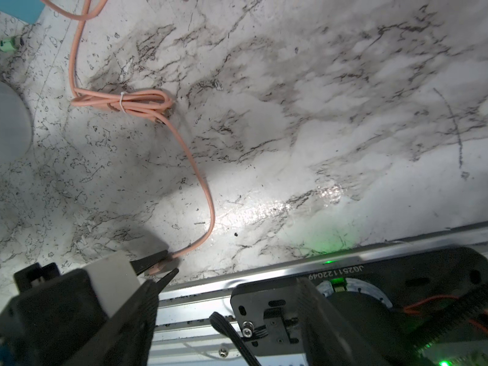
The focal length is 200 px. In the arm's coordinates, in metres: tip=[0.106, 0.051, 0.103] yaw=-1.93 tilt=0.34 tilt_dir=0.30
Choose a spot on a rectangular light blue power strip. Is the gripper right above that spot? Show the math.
Rectangular light blue power strip: pixel (24, 14)
Going straight down, the gripper lands at: (250, 214)
Offset right in the image ≈ -0.210 m
Offset up in the image ≈ 0.166 m
Image right, in the arm's axes = (cos(yaw), sin(yaw)) = (cos(-1.93), sin(-1.93)) = (-0.352, -0.936)
Image up, in the arm's axes = (-sin(yaw), cos(yaw)) = (0.936, -0.352)
Move = offset right × image right + offset up × image up = -0.210 × (-0.352, -0.936) + 0.166 × (0.936, -0.352) = (0.229, 0.138) m
New position = tip + move = (0.106, 0.051) + (0.229, 0.138) = (0.335, 0.189) m
Distance to move = √(0.229² + 0.138²) = 0.267 m
Lined up (within 0.02 m)? 0.267 ≥ 0.02, so no
